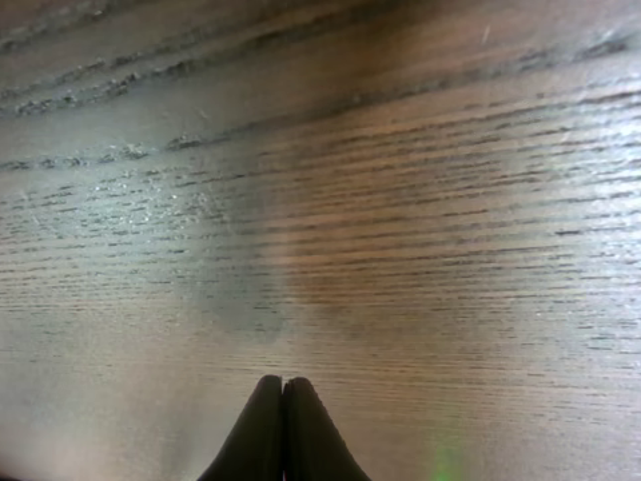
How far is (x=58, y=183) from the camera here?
0.247 ft

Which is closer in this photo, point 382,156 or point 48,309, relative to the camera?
point 382,156

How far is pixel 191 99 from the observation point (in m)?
0.06

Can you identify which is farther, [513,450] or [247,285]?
[513,450]

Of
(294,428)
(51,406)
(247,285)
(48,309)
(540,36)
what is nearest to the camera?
(540,36)

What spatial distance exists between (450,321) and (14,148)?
0.284 feet

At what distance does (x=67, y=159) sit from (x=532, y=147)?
0.235ft

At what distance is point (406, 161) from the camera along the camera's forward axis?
0.06m

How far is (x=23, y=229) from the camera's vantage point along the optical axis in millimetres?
87

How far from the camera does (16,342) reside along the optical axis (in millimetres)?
134

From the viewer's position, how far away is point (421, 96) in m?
0.05

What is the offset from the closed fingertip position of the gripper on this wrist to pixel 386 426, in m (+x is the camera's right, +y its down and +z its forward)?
(0.028, 0.021, 0.035)

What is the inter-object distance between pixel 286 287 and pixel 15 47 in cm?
6.0

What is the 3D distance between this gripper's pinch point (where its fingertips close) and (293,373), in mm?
20

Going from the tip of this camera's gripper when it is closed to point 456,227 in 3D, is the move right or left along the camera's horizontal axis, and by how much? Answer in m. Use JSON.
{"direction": "right", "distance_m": 0.029}

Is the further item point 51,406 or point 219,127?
point 51,406

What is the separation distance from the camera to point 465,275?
7.7 centimetres

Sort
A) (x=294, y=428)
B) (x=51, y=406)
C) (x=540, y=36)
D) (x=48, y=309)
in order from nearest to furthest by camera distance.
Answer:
(x=540, y=36), (x=294, y=428), (x=48, y=309), (x=51, y=406)

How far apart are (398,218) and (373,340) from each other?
37 mm

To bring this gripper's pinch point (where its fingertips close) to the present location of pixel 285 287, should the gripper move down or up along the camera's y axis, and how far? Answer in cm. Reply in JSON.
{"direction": "up", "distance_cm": 2.5}

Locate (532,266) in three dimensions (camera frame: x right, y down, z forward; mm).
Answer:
(34, 4, 73)

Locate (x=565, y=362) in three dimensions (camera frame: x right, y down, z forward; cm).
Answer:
(4.9, 2.5, 9.1)

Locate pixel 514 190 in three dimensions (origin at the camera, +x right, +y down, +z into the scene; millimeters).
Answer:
(27, -7, 63)

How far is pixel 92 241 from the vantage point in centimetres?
8.7

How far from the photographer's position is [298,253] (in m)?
0.08

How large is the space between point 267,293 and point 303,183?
0.03 metres

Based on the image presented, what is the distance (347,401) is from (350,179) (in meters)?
0.08
